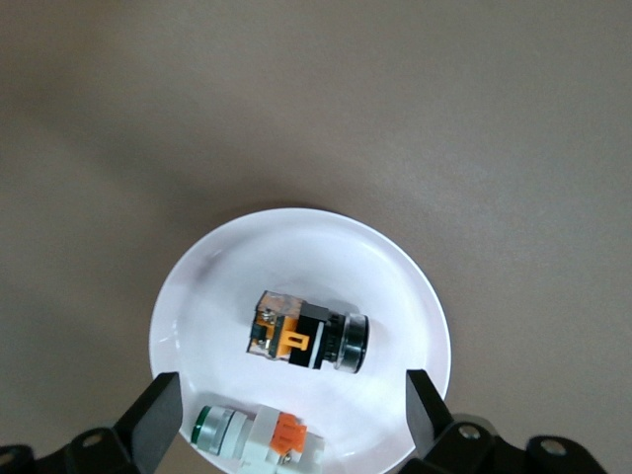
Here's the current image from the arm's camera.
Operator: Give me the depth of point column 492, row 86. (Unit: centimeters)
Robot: 22.1 cm
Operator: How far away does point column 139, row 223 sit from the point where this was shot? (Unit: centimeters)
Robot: 24.7 cm
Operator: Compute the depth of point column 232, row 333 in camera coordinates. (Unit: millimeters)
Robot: 246 mm
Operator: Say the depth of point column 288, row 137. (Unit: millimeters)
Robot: 233 mm
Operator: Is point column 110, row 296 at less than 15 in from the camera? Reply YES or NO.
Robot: YES
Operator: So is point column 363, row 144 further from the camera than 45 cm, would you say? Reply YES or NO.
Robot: NO
